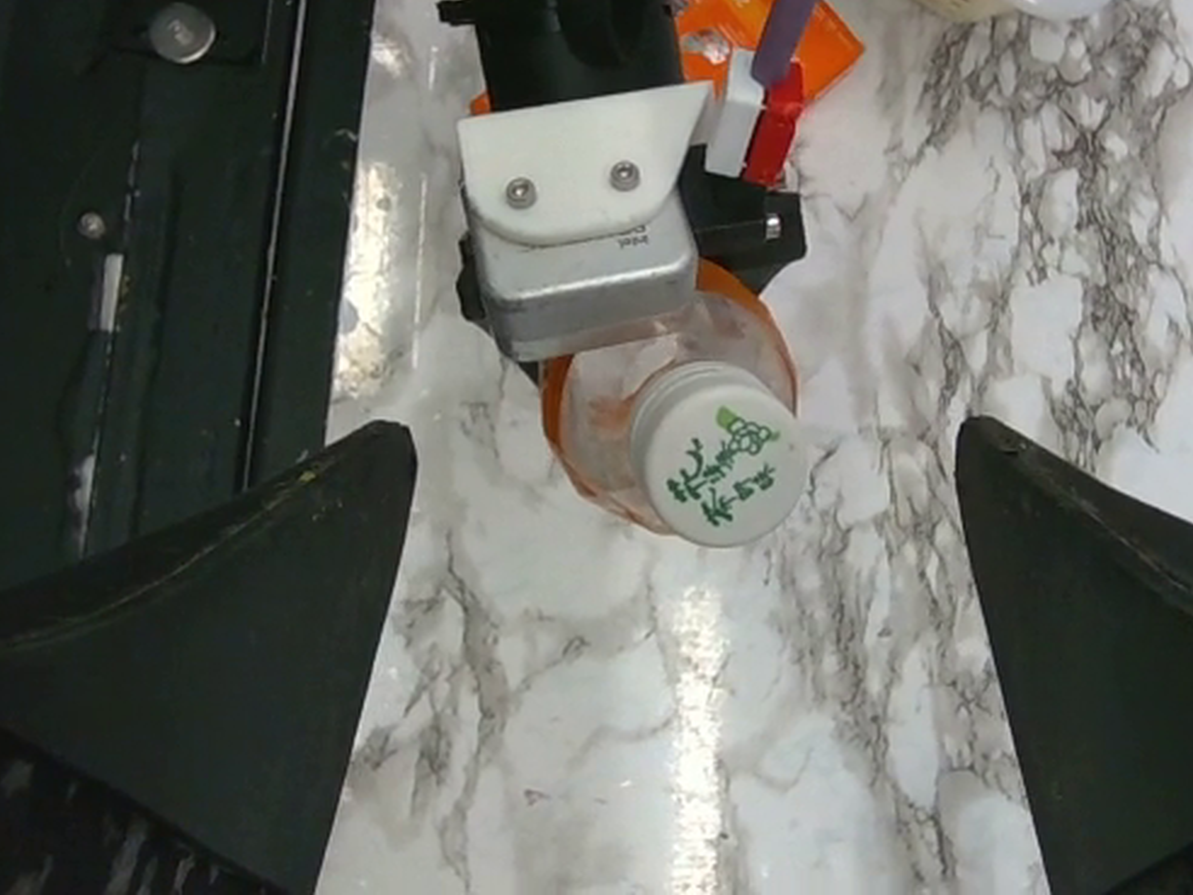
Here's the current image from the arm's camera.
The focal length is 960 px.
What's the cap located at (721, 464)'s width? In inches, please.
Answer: 1.1in
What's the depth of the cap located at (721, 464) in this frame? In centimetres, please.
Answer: Estimated at 16.5cm.
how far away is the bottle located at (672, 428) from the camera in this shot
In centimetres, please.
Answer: It's roughly 16.3cm from the lens.
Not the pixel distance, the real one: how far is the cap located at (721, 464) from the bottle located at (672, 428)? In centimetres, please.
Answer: Around 1.1cm.
